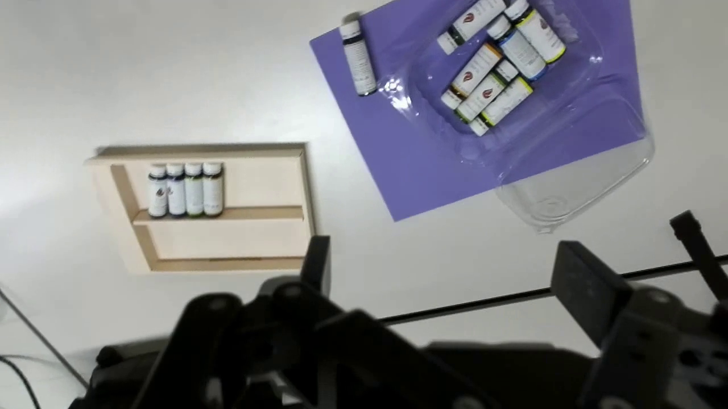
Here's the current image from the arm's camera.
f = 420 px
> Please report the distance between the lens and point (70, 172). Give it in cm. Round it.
58
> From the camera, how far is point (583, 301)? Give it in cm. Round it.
14
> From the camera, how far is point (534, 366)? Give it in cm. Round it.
9
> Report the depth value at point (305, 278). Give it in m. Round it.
0.13
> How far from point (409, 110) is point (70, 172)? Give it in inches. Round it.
19
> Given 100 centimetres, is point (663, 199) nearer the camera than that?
Yes
